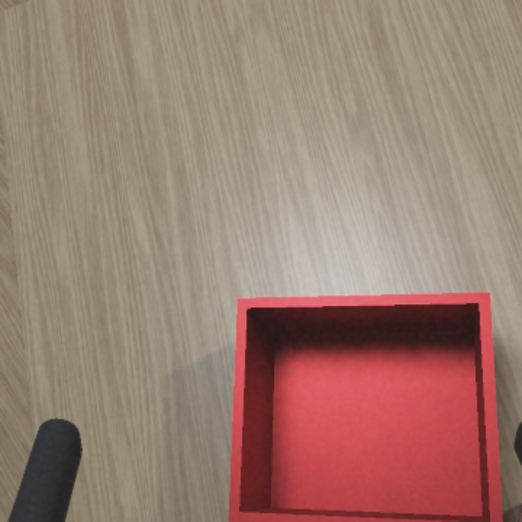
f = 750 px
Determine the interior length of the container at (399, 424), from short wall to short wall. roughly 3.4 inches
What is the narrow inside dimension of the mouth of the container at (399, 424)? roughly 3.0 inches
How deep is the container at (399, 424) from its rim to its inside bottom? roughly 2.1 inches
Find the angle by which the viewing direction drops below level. roughly 69 deg
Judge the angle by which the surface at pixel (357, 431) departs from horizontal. roughly 0 deg
